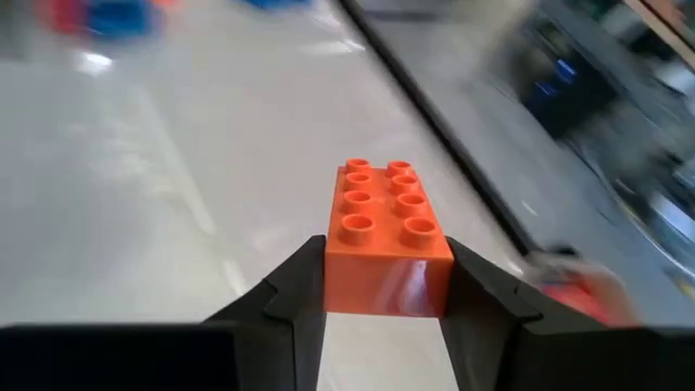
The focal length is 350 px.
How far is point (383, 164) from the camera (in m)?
0.438
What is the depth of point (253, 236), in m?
0.318
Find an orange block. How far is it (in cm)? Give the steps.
Position in the image: (389, 259)
Opposite edges: (328, 234), (445, 241)
Apparent size = sqrt((445 - 328)**2 + (241 - 234)**2) = 117 px
True size ~ 3.3 cm
Depth = focal length * true size / apparent size = 350 * 3.3 / 117 = 9.9 cm
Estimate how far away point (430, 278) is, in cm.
9.2
